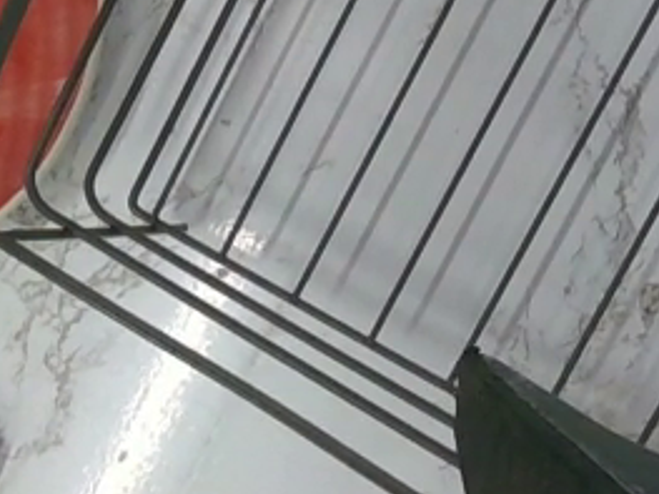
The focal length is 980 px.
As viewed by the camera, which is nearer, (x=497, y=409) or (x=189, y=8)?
(x=497, y=409)

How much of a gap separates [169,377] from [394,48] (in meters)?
0.150

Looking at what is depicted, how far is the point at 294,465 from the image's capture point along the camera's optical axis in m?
0.364

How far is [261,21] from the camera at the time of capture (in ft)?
1.233

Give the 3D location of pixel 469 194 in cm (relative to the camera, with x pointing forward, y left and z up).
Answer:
(35.6, -4.9, 1.9)

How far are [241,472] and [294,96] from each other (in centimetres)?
14.3

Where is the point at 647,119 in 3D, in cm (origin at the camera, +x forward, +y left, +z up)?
(34.5, -10.7, 4.4)

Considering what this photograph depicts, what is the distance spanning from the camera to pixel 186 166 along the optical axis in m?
0.378

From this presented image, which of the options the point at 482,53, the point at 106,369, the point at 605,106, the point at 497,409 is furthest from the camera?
the point at 106,369

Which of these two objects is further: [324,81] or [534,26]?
[324,81]

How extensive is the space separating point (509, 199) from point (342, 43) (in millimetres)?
84

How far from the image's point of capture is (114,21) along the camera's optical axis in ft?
1.270

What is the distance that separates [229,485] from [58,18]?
191 mm

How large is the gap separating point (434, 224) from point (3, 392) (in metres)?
0.187

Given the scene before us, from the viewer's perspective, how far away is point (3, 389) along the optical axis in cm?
39.0

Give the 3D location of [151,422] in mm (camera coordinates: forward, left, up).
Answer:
(376, 69, -68)

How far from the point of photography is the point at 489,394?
133 millimetres

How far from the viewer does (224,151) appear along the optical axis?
1.232 feet

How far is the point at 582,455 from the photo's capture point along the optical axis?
0.105 meters

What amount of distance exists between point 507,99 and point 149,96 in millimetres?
137

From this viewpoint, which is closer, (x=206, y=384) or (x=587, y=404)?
(x=587, y=404)

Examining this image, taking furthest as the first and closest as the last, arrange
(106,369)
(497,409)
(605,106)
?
1. (106,369)
2. (605,106)
3. (497,409)

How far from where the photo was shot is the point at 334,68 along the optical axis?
1.209 feet
